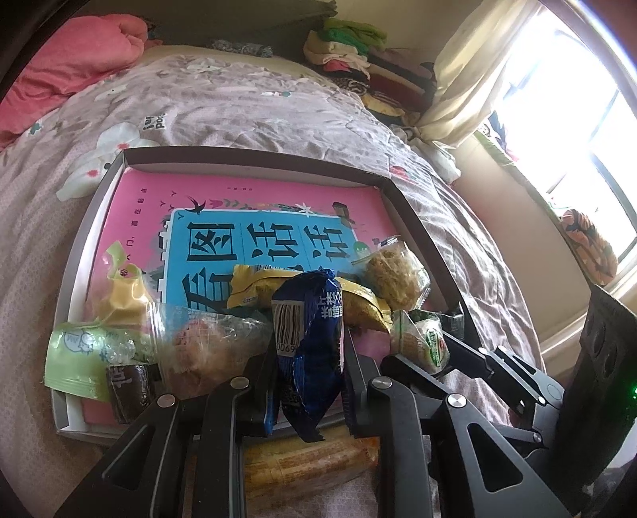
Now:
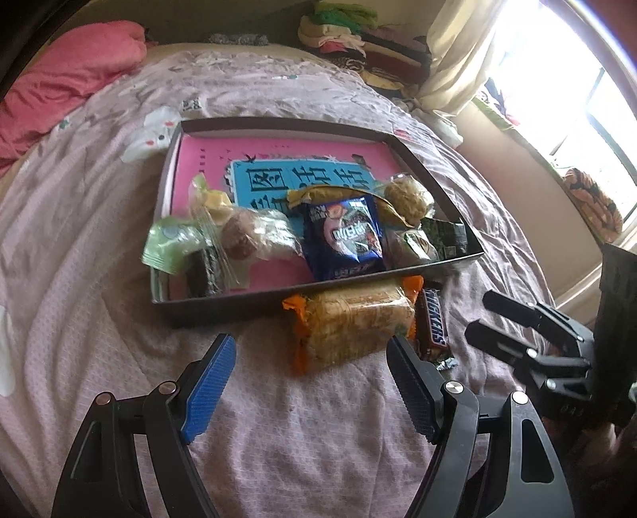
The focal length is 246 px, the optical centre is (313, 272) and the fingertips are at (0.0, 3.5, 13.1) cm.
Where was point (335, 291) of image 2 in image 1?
[268, 447]
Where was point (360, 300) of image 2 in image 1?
[300, 460]
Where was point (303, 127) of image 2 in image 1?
[276, 163]
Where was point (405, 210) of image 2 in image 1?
[391, 295]
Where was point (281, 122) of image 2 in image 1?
[246, 155]
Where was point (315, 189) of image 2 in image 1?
[264, 282]
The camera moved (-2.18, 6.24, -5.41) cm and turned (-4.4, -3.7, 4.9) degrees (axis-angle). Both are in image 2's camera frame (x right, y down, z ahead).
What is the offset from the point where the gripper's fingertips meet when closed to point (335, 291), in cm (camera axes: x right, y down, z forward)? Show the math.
Match in image 1: (268, 447)
Lens distortion: too large to triangulate
Depth ≈ 15.1 cm
Right of the camera = (x - centre x) * depth / focal length = (335 - 313) * 15.1 / 246 = 1.4 cm
Down from the camera = (y - centre y) * depth / focal length = (291 - 272) * 15.1 / 246 = 1.2 cm
From the fingertips = (right, down, depth) - fingertips = (1.4, 1.2, 15.1) - (0.0, 3.5, 13.1) = (1.4, -2.3, 2.0) cm
Between the fingers? no
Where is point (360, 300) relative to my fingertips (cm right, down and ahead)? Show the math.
Match in image 1: (300, 460)
Lens distortion: too large to triangulate
Depth ≈ 14.8 cm
Right of the camera = (x - centre x) * depth / focal length = (360 - 313) * 14.8 / 246 = 2.8 cm
Down from the camera = (y - centre y) * depth / focal length = (300 - 272) * 14.8 / 246 = 1.7 cm
From the fingertips = (right, down, depth) - fingertips = (2.8, 1.7, 14.8) - (0.0, 3.5, 13.1) = (2.8, -1.8, 1.7) cm
Between the fingers? no
